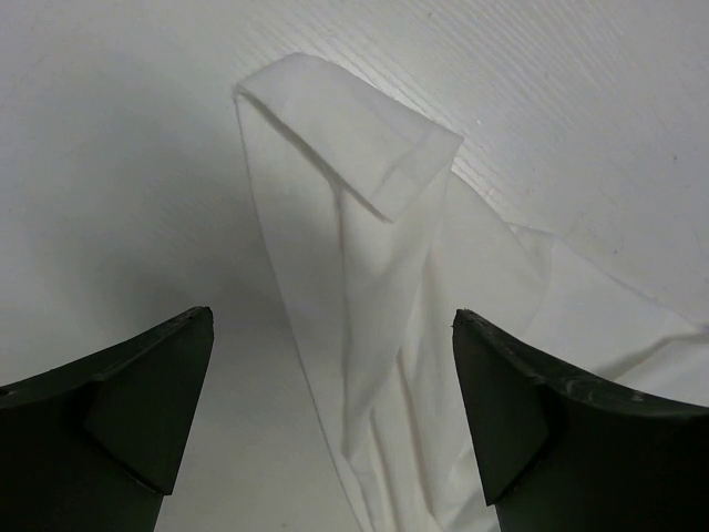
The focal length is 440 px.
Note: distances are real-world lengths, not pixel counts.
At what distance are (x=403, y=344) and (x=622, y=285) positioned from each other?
13.6 centimetres

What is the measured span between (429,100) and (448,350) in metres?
0.138

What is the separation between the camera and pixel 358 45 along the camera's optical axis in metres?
0.214

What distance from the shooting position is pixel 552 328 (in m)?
0.261

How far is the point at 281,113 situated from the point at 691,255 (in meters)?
0.254

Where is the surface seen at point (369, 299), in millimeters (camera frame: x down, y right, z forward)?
(17, 13, 245)

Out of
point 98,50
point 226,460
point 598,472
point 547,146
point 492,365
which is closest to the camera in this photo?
point 598,472

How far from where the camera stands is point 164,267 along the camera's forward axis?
0.753 ft

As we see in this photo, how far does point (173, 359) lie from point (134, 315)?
0.438ft

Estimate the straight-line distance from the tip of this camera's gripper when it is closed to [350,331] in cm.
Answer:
10.1

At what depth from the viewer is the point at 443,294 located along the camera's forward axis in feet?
0.815

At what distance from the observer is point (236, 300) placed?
238 mm

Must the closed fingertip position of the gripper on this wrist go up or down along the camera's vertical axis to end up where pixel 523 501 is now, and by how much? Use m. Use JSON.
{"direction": "down", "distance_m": 0.031}

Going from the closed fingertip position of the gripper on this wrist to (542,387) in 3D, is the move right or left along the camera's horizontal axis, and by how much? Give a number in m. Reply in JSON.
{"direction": "right", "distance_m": 0.042}

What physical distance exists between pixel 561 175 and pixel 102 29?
244 millimetres

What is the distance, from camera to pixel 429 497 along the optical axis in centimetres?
26.4

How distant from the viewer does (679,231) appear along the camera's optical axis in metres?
0.255

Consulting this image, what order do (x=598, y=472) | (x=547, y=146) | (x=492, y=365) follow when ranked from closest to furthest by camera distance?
1. (x=598, y=472)
2. (x=492, y=365)
3. (x=547, y=146)

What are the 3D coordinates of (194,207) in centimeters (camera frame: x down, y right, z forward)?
(-3.2, -7.8, 22.4)

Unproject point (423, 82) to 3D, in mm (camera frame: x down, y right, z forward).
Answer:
(-96, 40, 221)

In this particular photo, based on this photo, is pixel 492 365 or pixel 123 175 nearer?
pixel 492 365

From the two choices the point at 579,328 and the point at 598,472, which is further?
the point at 579,328

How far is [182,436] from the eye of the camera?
12.5 centimetres

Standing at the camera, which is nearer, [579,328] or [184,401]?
[184,401]

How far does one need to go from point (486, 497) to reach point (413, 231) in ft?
0.487

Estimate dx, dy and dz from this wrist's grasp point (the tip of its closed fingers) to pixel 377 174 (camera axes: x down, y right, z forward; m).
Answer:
(-0.067, 0.022, 0.080)

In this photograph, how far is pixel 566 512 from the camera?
0.246ft
